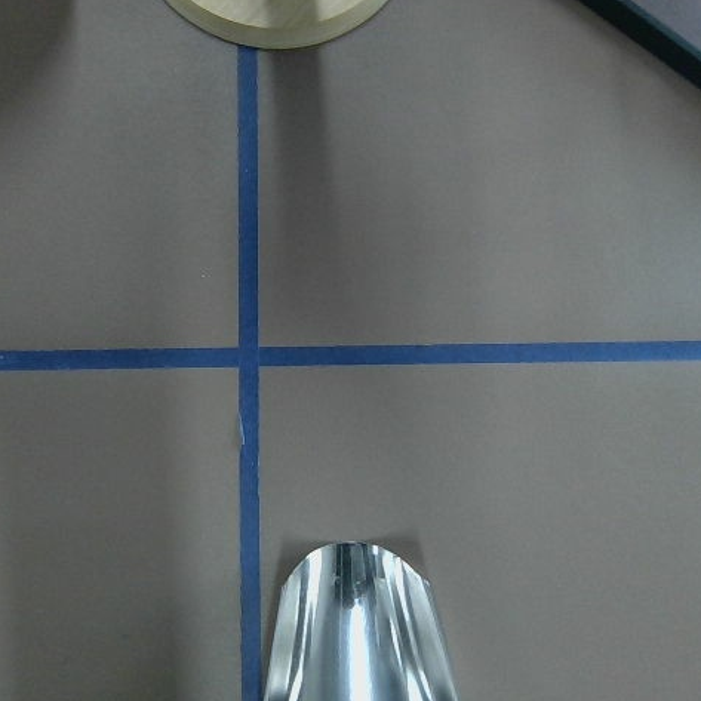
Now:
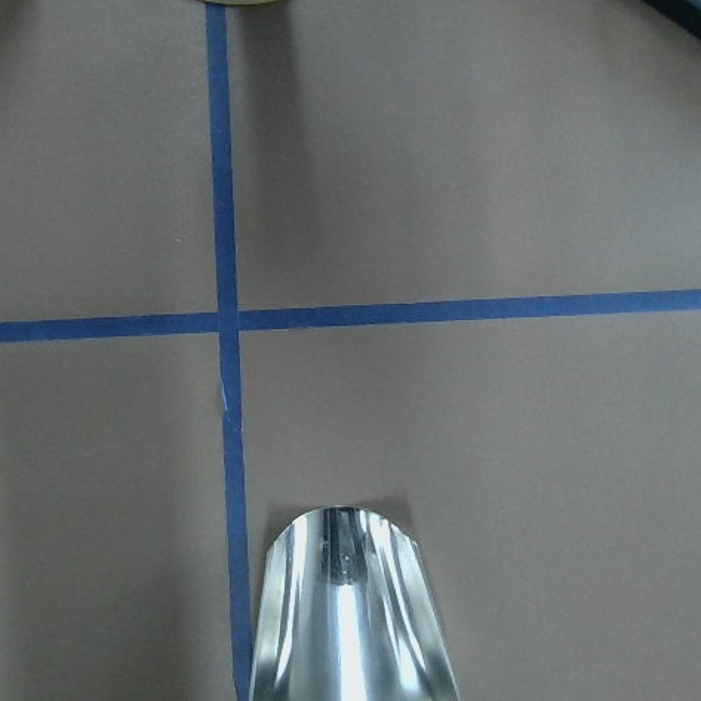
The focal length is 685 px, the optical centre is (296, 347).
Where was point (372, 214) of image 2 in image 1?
[393, 257]
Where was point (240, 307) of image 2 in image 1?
[261, 343]
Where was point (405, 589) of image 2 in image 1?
[415, 626]
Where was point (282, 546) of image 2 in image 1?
[296, 580]
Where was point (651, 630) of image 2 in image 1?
[652, 673]
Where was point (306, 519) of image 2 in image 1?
[320, 554]
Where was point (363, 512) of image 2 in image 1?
[376, 548]
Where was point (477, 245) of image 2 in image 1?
[494, 290]
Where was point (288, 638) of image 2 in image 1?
[299, 671]
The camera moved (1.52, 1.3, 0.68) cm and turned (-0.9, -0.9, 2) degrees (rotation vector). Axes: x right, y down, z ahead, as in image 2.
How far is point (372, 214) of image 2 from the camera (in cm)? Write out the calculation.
Match in image 1: (393, 257)
Lens distortion: small
Without the rotation = (393, 257) rotated by (0.9, 0.9, -2) degrees = (401, 242)
Disparity in x = 401 - 372 = 29 px
Pixels from centre = 401 - 296 = 105 px
Depth = (focal length * move right - pixels from centre * move ahead) / disparity = (685 * 1.52 - 105 * 0.68) / 29 = (1041.2 - 71.4) / 29 = 969.8 / 29 = 33.4 cm
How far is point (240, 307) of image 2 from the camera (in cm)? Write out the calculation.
Match in image 1: (261, 343)
Lens distortion: small
Without the rotation = (261, 343) rotated by (0.9, 0.9, -2) degrees = (271, 333)
Disparity in x = 271 - 240 = 31 px
Pixels from centre = 271 - 296 = -25 px
Depth = (focal length * move right - pixels from centre * move ahead) / disparity = (685 * 1.52 - (-25) * 0.68) / 31 = (1041.2 - (-17)) / 31 = 1058.2 / 31 = 34.1 cm
